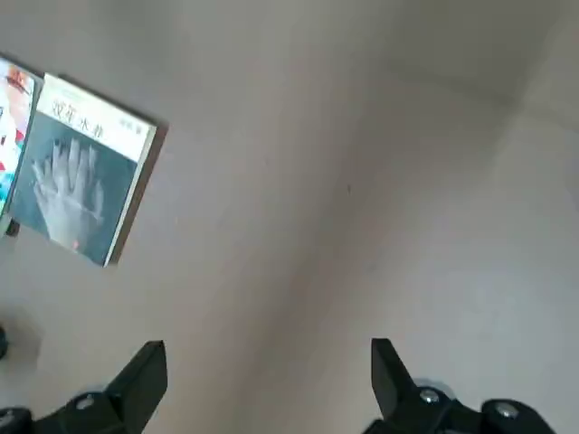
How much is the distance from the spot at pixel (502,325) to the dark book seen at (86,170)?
Around 55.4 centimetres, point to point.

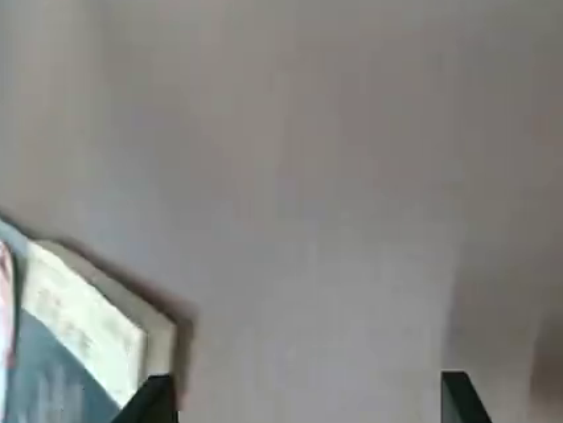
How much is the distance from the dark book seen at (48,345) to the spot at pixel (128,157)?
Around 14.0 centimetres, point to point.

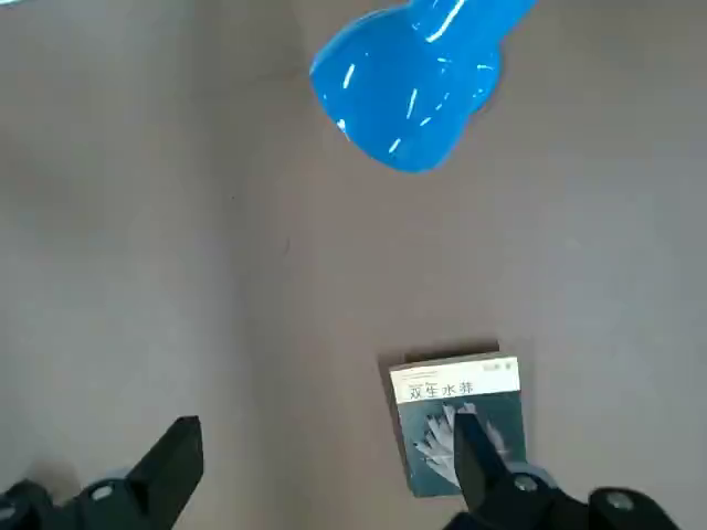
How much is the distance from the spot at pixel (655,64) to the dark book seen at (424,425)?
Around 54.1 centimetres, point to point.

